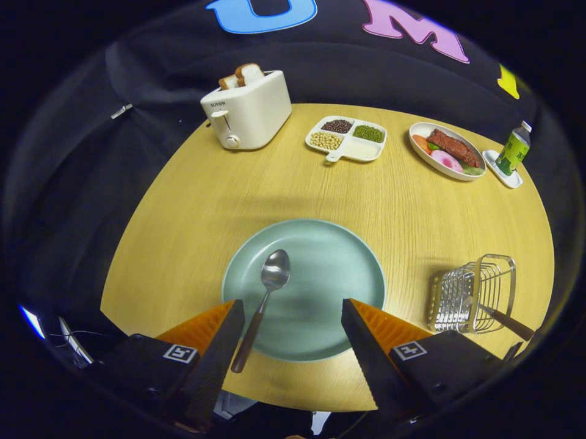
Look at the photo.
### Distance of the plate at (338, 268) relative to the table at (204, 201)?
26.8 cm

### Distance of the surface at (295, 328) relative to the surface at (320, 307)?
4.1 cm

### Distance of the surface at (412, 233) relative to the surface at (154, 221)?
46.1 cm

